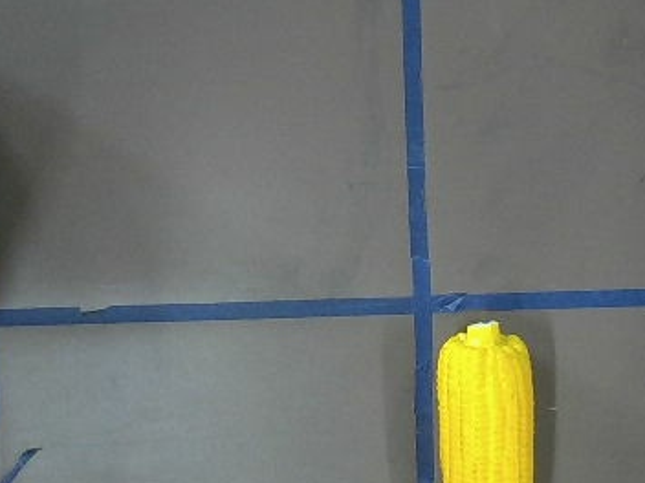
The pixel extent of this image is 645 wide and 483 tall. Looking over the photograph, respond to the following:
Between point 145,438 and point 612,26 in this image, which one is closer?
point 612,26

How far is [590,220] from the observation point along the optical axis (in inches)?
17.92

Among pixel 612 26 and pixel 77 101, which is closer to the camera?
pixel 612 26

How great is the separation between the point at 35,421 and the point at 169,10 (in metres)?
0.242

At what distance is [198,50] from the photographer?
46.9 cm

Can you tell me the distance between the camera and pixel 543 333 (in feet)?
1.524

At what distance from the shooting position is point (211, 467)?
0.494 m

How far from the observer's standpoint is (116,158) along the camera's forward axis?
480 mm

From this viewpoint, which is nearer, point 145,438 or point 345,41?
point 345,41

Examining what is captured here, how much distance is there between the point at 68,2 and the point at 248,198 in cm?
14.0

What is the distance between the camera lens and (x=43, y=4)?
18.74 inches

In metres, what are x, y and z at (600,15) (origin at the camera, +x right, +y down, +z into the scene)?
(0.148, -0.121, 0.443)

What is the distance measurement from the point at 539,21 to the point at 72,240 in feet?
0.923

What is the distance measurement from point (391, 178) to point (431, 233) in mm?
37

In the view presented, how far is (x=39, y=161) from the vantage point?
485mm

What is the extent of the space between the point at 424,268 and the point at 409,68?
109mm

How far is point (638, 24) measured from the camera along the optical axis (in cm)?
44.1

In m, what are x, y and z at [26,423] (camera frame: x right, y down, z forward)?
(-0.166, 0.103, 0.502)

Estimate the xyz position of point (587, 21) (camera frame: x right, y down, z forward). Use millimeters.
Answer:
(141, -118, 444)

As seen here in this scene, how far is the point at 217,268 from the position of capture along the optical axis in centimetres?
48.1

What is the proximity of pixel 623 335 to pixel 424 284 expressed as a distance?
11.6cm
